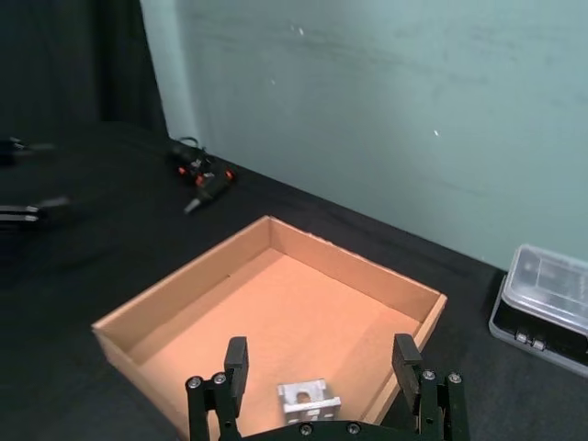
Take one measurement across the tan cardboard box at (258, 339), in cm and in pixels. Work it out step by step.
Real span ≈ 20.7 cm
Endpoints: (148, 289), (391, 400)
Apparent span = √((391 - 148)² + (400 - 289)²) = 267 px
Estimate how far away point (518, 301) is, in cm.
29.3
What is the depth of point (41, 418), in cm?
25.2
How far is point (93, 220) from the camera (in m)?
0.46
